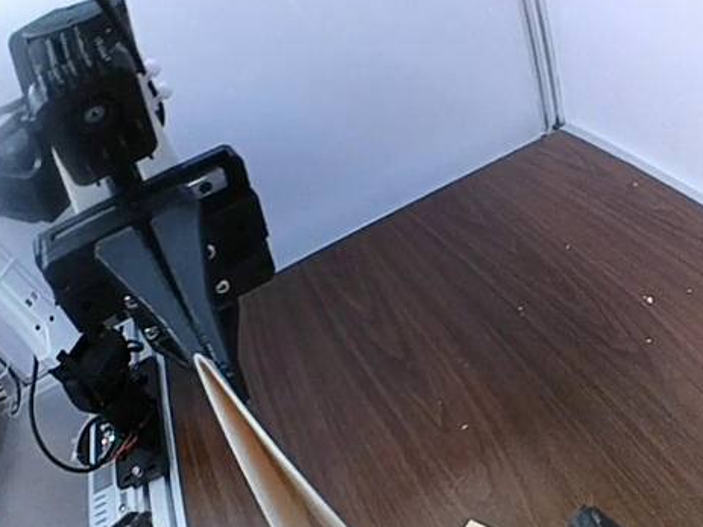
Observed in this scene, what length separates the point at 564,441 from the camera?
401 mm

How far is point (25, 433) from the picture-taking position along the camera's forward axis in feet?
2.067

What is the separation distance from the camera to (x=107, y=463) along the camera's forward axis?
541mm

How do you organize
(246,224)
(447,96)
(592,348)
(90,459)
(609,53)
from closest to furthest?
(246,224)
(592,348)
(90,459)
(609,53)
(447,96)

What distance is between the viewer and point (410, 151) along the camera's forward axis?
770 millimetres

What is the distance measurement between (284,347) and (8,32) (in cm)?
52.4

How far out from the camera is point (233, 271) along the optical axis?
9.26 inches

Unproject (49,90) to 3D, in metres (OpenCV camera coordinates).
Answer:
(-0.092, -0.053, 0.132)

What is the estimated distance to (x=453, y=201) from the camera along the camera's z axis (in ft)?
2.357

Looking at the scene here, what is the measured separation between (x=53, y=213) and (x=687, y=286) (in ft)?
1.878

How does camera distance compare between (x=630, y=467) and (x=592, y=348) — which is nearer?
(x=630, y=467)

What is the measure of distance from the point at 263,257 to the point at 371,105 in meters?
0.525

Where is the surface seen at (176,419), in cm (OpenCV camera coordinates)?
(-20.7, 18.5, 56.8)

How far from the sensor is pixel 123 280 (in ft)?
0.579

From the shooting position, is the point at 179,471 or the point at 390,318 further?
the point at 390,318

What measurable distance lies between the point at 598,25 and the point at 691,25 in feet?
0.544

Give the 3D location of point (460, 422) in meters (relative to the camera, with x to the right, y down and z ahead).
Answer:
(0.100, 0.146, 0.451)

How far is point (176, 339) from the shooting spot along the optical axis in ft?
0.554

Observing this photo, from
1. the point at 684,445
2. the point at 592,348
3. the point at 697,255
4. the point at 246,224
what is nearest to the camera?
the point at 246,224

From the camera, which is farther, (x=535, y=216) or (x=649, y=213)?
(x=535, y=216)

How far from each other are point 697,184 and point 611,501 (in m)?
0.449

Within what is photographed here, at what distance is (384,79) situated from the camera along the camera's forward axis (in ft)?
2.299

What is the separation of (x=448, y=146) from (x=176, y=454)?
1.940 feet
